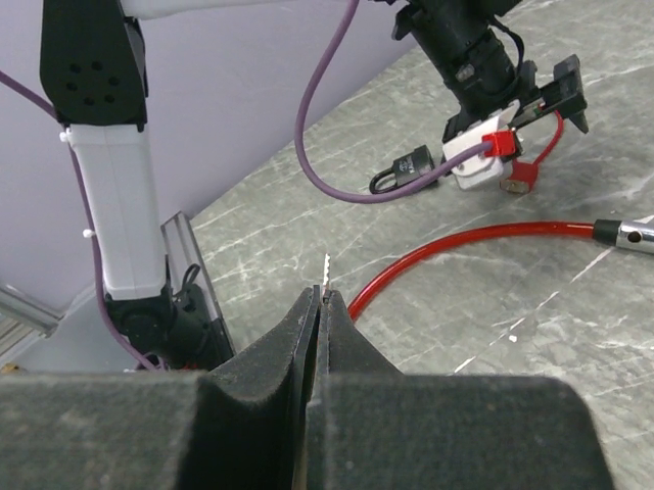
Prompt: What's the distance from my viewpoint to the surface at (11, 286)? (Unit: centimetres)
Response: 74.0 centimetres

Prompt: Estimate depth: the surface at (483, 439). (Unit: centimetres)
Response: 3.0 centimetres

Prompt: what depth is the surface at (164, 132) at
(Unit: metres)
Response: 0.707 metres

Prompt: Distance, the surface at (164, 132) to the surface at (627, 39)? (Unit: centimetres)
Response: 66.5 centimetres

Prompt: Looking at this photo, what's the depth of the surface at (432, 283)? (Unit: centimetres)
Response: 47.4 centimetres

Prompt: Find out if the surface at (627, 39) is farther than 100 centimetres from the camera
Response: No

